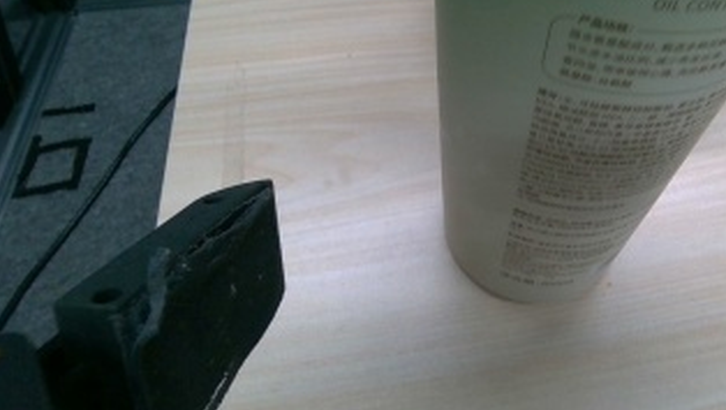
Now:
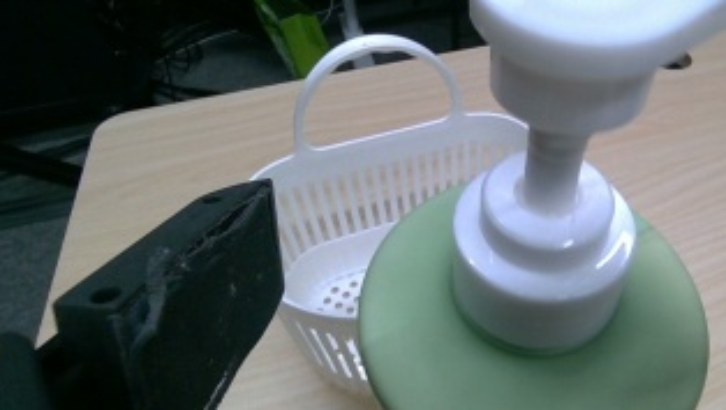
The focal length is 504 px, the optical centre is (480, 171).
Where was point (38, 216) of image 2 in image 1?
[128, 3]
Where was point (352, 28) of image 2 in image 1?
out of view
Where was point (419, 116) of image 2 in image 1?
out of view
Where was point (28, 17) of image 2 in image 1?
out of view
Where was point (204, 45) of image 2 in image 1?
out of view
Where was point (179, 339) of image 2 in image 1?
on the gripper
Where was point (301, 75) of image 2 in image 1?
out of view
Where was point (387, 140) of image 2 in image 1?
out of view
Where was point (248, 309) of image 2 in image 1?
on the gripper
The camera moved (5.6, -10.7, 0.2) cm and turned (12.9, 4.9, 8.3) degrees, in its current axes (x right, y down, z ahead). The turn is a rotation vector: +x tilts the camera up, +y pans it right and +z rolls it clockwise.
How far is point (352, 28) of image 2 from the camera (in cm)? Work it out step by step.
In image 1: out of view, so can't triangulate
Depth: about 166.3 cm
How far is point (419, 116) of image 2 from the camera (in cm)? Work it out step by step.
In image 1: out of view, so can't triangulate
Depth: about 45.3 cm
